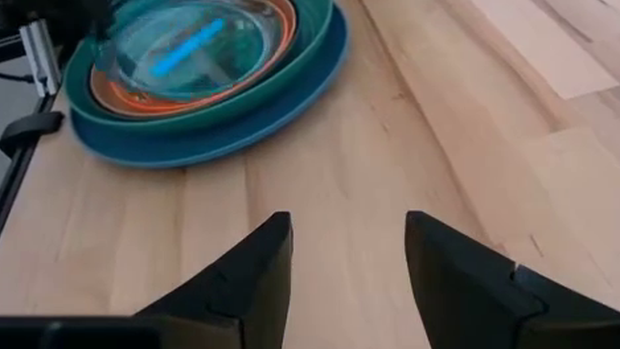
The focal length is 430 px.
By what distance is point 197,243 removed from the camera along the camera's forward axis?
0.280 m

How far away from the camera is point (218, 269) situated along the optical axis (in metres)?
0.073

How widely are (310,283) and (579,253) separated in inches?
5.68

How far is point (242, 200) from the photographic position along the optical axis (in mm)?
296

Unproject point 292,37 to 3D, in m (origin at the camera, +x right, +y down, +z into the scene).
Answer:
(-0.014, -0.110, 0.340)

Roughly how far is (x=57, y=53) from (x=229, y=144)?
0.302 meters

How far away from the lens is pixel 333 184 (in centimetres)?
28.7

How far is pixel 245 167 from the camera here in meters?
0.315

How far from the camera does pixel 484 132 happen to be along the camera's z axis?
0.287 m

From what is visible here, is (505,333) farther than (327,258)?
No

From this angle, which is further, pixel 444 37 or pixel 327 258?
pixel 444 37

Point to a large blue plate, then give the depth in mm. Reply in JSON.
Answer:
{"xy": [290, 98], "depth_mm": 325}

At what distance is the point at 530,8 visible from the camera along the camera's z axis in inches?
14.23

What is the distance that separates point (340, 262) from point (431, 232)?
6.36 inches

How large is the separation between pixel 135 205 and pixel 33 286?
0.080 m

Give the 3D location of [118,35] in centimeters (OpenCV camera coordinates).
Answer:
(-17.9, -13.1, 39.5)

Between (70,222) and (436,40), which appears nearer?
(70,222)

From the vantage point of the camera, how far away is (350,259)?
0.820ft
